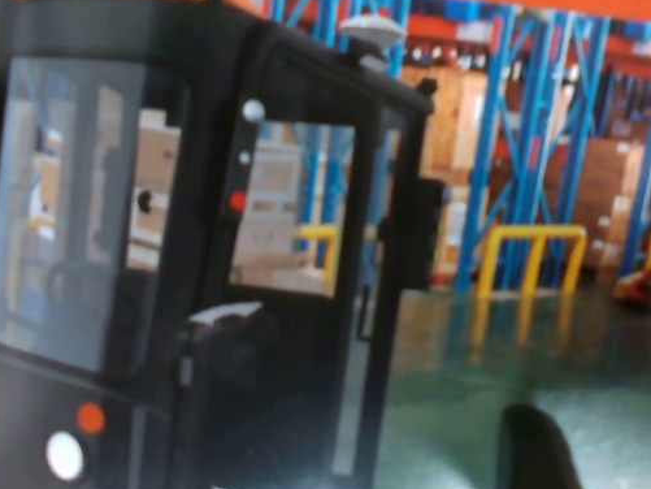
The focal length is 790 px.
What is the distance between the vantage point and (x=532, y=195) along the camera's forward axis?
0.12 m

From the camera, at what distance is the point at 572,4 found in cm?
11.4

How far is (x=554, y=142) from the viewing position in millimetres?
115

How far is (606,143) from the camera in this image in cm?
11.5

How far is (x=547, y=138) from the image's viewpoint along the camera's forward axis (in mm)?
115

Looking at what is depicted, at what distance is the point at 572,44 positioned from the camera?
0.11 m

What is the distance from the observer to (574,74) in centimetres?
11.4

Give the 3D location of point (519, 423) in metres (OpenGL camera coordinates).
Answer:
(0.027, -0.025, -0.107)

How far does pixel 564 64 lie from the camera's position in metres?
0.11

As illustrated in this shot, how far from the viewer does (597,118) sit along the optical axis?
11.4 centimetres

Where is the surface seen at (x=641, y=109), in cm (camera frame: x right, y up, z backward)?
(4.6, 1.9, -11.3)

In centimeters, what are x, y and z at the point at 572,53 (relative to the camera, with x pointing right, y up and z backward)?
(3.6, 2.8, -11.4)
